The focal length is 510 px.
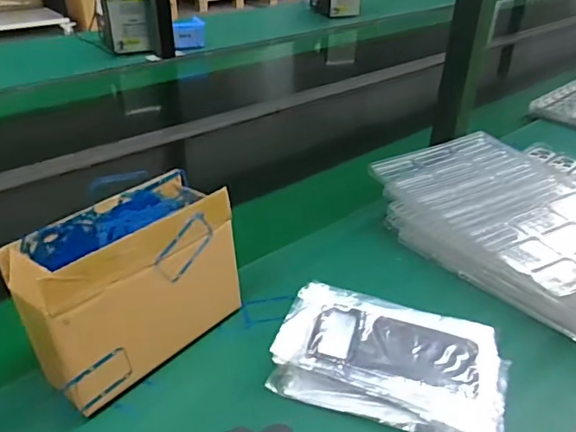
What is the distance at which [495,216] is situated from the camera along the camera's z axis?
0.621 m

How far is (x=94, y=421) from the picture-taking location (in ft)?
1.514

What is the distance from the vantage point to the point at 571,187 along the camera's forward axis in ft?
2.243

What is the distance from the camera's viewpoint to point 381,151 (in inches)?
38.38

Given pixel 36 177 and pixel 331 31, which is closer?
pixel 36 177

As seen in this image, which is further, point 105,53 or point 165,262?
point 105,53

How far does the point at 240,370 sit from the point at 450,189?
0.372m

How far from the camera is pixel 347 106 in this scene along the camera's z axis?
93.87 inches

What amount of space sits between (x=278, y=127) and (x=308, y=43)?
782 mm

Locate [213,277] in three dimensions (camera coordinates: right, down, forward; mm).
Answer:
(-76, 62, 524)

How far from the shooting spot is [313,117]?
252.1cm

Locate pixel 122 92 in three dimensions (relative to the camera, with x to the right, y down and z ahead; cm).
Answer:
(-45.6, -34.1, 145.2)

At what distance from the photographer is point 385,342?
485 millimetres

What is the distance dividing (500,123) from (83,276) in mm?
1040

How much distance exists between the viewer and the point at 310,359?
1.536 ft

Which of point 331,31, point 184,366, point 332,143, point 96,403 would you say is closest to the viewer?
point 96,403

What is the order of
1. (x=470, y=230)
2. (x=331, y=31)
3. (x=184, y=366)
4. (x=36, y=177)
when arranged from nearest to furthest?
(x=184, y=366)
(x=470, y=230)
(x=36, y=177)
(x=331, y=31)

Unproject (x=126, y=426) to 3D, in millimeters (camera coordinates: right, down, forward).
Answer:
(-143, 186, 457)

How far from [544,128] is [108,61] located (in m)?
1.103

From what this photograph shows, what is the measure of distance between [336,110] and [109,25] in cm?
126.4

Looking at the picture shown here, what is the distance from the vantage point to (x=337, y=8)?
1.832 metres

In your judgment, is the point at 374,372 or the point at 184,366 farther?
the point at 184,366

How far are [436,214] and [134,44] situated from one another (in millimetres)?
1063
